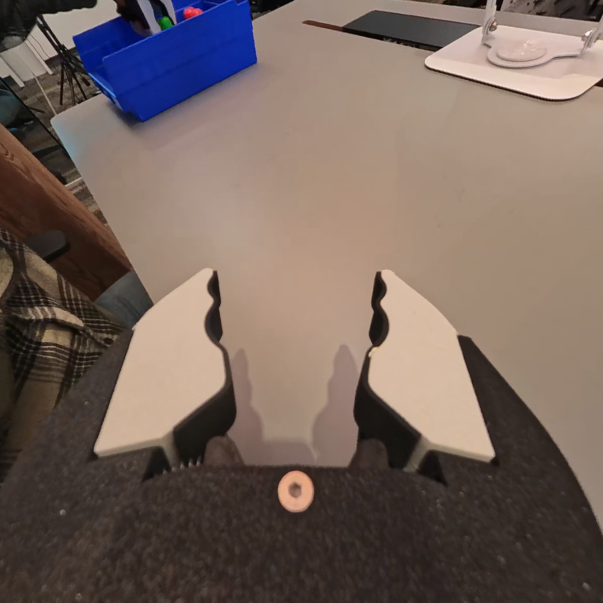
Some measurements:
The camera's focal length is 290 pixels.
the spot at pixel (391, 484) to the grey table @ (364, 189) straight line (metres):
0.328
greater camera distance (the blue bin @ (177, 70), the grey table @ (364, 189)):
blue bin
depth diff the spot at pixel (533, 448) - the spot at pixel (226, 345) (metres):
-0.198
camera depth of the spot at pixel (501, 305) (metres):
0.236
